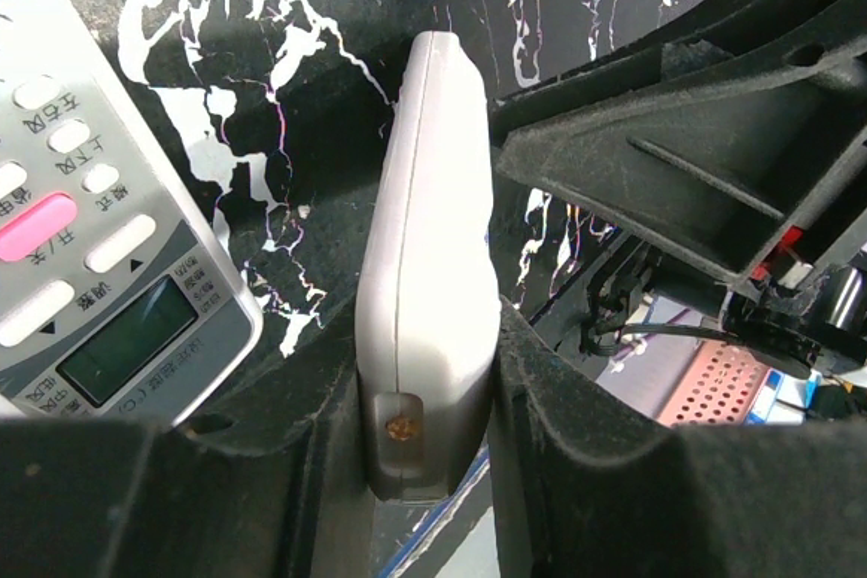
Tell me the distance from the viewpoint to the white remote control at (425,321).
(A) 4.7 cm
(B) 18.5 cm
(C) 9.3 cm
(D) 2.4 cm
(C)
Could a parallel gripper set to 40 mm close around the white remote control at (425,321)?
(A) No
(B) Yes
(B)
